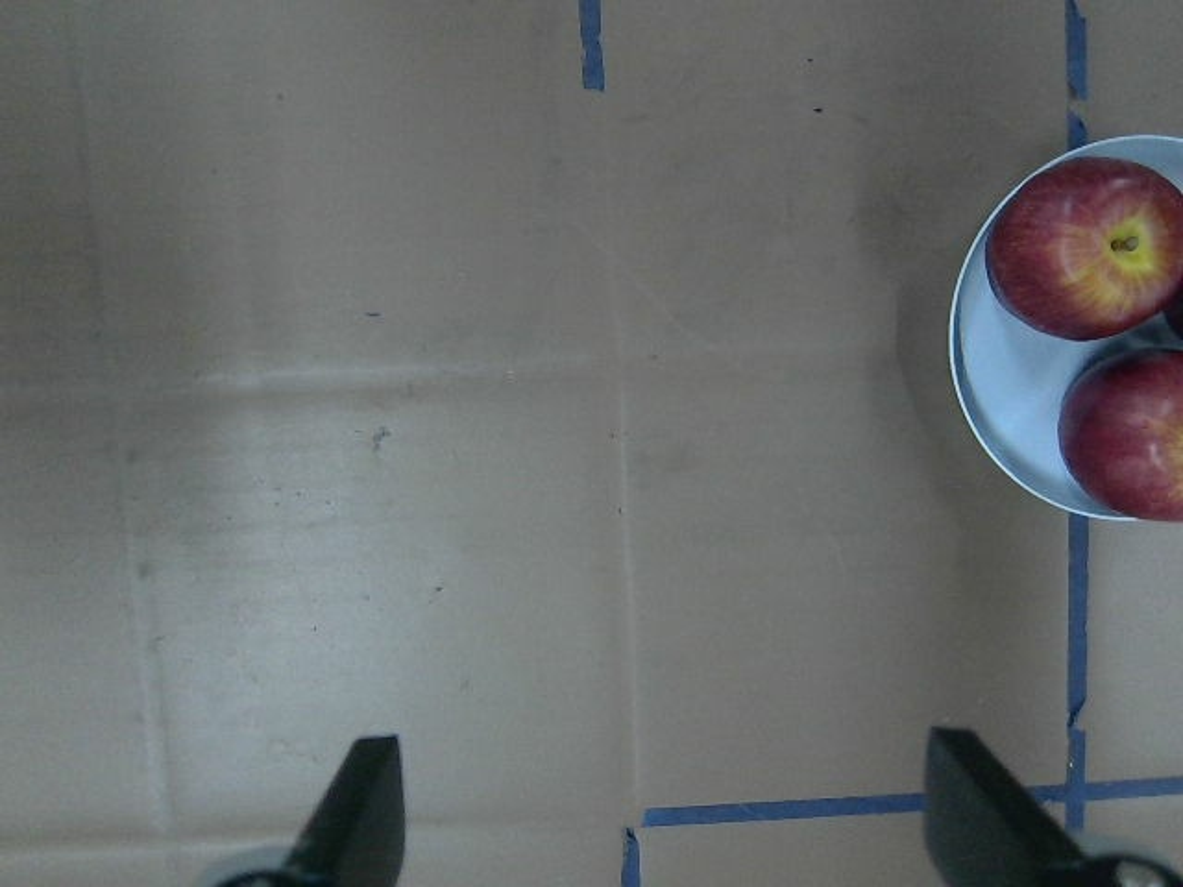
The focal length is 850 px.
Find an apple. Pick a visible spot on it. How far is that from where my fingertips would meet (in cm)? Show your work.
Where the fingertips would meet: pixel (660, 758), depth: about 16.0 cm
Apple: pixel (1085, 241), depth: about 35.2 cm
Ahead = object depth - fingertip depth = 35.2 - 16.0 = 19.2 cm
Right of the fingertips: about 18.9 cm
Down from the fingertips: about -14.1 cm
Total distance = sqrt(ahead^2 + right^2 + down^2) = sqrt(19.2^2 + 18.9^2 + (-14.1)^2) = 30.4 cm
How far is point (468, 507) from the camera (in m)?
0.430
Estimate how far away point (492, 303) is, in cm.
42.1
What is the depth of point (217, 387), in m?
0.422
